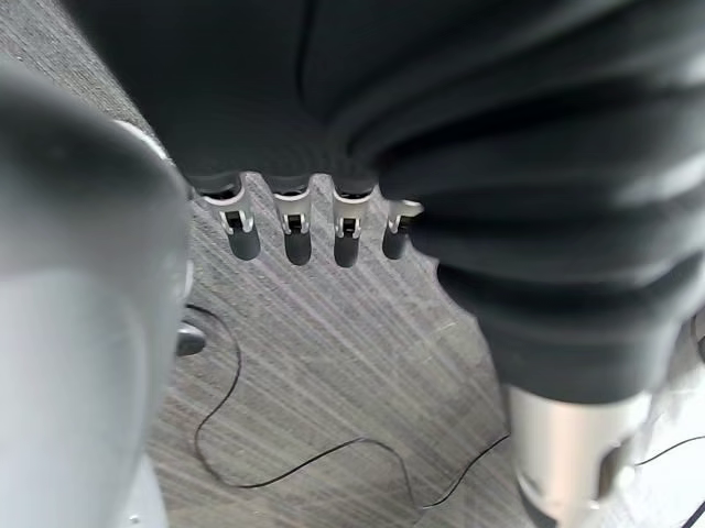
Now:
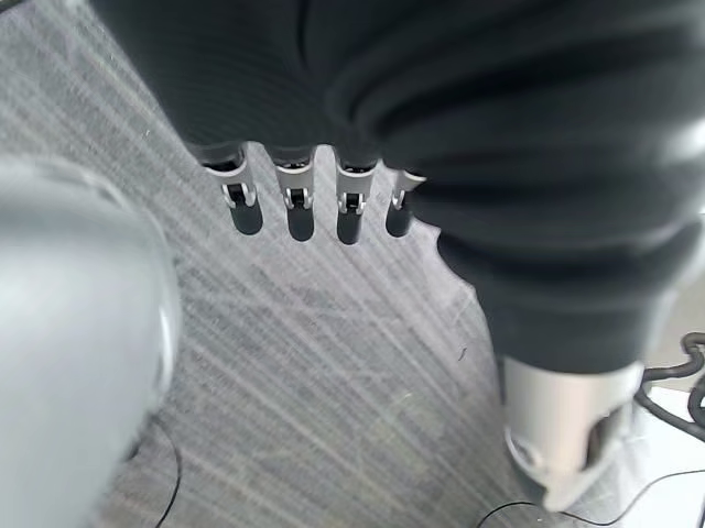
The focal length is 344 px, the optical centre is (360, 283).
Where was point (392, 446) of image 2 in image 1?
[428, 366]
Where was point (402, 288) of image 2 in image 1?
hidden
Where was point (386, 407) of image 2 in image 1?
[427, 333]
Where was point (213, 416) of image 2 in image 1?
[268, 322]
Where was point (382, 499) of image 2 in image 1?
[412, 408]
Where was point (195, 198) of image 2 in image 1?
hidden
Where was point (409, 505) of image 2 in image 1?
[435, 416]
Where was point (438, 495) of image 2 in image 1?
[465, 412]
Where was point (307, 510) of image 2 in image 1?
[345, 407]
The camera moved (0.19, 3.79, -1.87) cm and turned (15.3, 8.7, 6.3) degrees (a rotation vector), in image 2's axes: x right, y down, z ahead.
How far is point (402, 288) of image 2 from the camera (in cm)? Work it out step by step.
Match in image 1: hidden, so can't triangulate
Depth by eye ≈ 89.6 cm
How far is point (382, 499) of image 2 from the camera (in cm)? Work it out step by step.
Match in image 1: (412, 408)
Lens distortion: small
Corrected for the turn = (412, 408) rotated by (-15.3, -8.7, -6.3) degrees = (383, 518)
Shift in y = 518 - 499 = 19 px
Pixels from centre = 518 - 283 = 235 px
Depth = (focal length * move down - pixels from centre * move ahead) / shift = (344 * 3.79 - 235 * (-1.87)) / 19 = (1303.76 - (-439.45)) / 19 = 1743.21 / 19 = 91.7 cm
